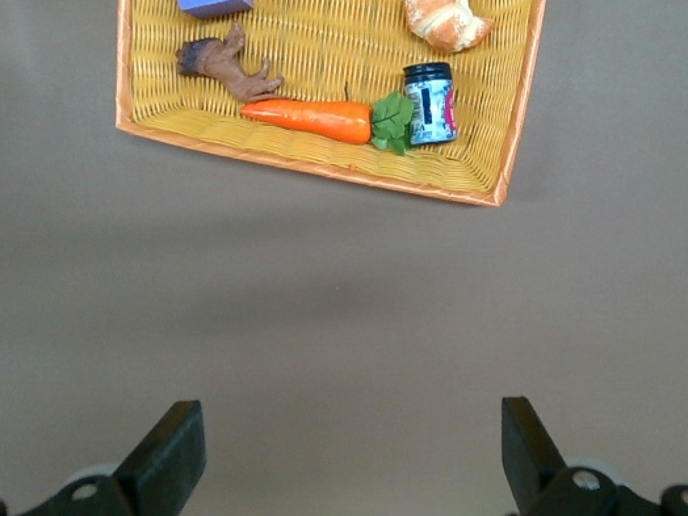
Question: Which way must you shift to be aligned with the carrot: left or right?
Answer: left

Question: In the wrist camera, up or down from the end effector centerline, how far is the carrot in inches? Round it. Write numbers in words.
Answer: up five inches

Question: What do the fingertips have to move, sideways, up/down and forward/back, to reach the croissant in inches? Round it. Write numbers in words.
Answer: right two inches, up nine inches, forward fourteen inches

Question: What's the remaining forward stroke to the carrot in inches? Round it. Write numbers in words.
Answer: fifteen inches

